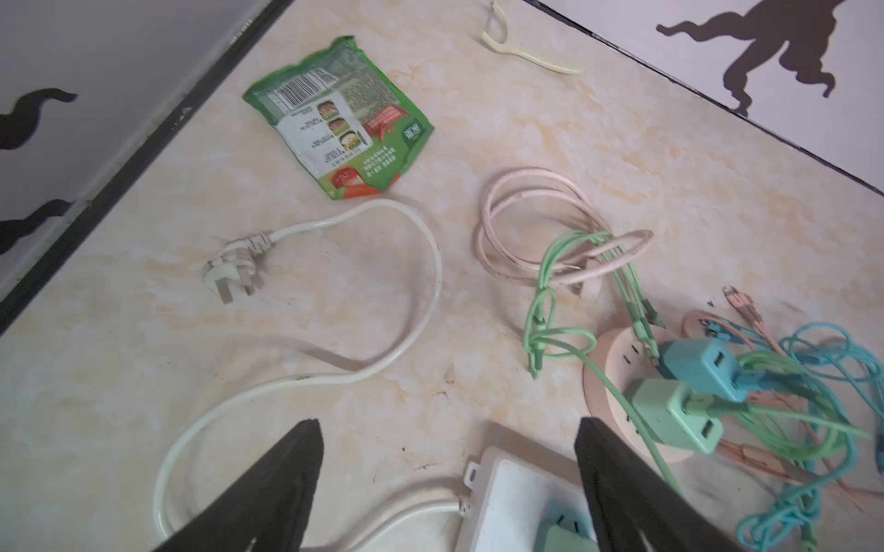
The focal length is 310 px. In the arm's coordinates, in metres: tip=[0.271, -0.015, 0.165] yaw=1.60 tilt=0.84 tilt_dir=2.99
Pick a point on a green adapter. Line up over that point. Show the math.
Green adapter: at (658, 397)
Spot straight below the gripper: (404, 408)
Error right in the image ≈ 0.173 m
Error up in the image ≈ 0.007 m
Image right, in the arm's axes = (cos(yaw), sin(yaw)) = (cos(1.60), sin(1.60)) = (-0.029, 1.000)
Image up, in the arm's axes = (-sin(yaw), cos(yaw)) = (-1.000, -0.029)
Move = error right * image right + error up * image up = 0.173 * (-0.029, 1.000) + 0.007 * (-1.000, -0.029) = (-0.012, 0.173) m
New position = tip + move = (0.271, -0.015) + (-0.012, 0.173) = (0.259, 0.158) m
Length of the move = sqrt((-0.012)^2 + 0.173^2) = 0.173 m
Lined up before moving (within 0.02 m)? 0.173 >= 0.02, so no
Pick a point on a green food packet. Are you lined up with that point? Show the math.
Green food packet: at (354, 131)
Spot straight below the gripper: (404, 408)
Error right in the image ≈ -0.057 m
Error up in the image ≈ 0.228 m
Image right, in the arm's axes = (cos(yaw), sin(yaw)) = (cos(1.60), sin(1.60)) = (-0.029, 1.000)
Image up, in the arm's axes = (-sin(yaw), cos(yaw)) = (-1.000, -0.029)
Move = error right * image right + error up * image up = -0.057 * (-0.029, 1.000) + 0.228 * (-1.000, -0.029) = (-0.226, -0.064) m
New position = tip + move = (0.271, -0.015) + (-0.226, -0.064) = (0.045, -0.079) m
Length of the move = sqrt((-0.226)^2 + (-0.064)^2) = 0.235 m
Lined up (within 0.02 m)? 0.235 >= 0.02, so no
